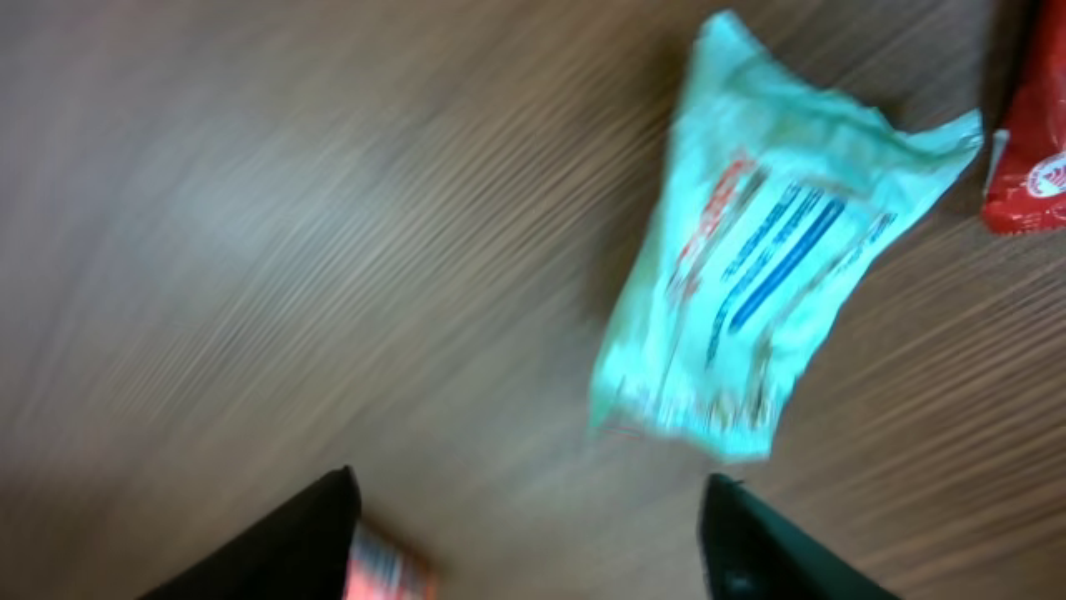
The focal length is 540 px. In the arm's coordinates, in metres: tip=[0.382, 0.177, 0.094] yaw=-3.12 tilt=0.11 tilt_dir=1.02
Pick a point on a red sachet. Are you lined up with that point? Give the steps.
Red sachet: pixel (1026, 177)
Spot straight below the gripper: (549, 246)
Gap right in the picture ≈ 0.132 m
Gap up in the picture ≈ 0.032 m
Picture right, in the arm's axes = (cos(yaw), sin(yaw)) = (cos(-3.12), sin(-3.12)) = (-1.000, -0.022)
Picture up, in the arm's axes = (-sin(yaw), cos(yaw)) = (0.022, -1.000)
Move = gap right × picture right + gap up × picture up = 0.132 × (-1.000, -0.022) + 0.032 × (0.022, -1.000) = (-0.131, -0.035) m
Target = tip + move = (0.382, 0.177) + (-0.131, -0.035) = (0.251, 0.142) m
Distance to move = √((-0.131)² + (-0.035)²) = 0.136 m
Lined up (within 0.02 m)? 0.136 ≥ 0.02, so no
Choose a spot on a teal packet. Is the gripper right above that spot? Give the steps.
Teal packet: pixel (801, 184)
Spot straight below the gripper: (549, 246)
Gap right in the picture ≈ 0.064 m
Gap up in the picture ≈ 0.035 m
Picture right, in the arm's axes = (cos(yaw), sin(yaw)) = (cos(-3.12), sin(-3.12)) = (-1.000, -0.022)
Picture up, in the arm's axes = (-sin(yaw), cos(yaw)) = (0.022, -1.000)
Move = gap right × picture right + gap up × picture up = 0.064 × (-1.000, -0.022) + 0.035 × (0.022, -1.000) = (-0.063, -0.036) m
Target = tip + move = (0.382, 0.177) + (-0.063, -0.036) = (0.319, 0.141) m
Distance to move = √((-0.063)² + (-0.036)²) = 0.073 m
Lined up (within 0.02 m)? 0.073 ≥ 0.02, so no
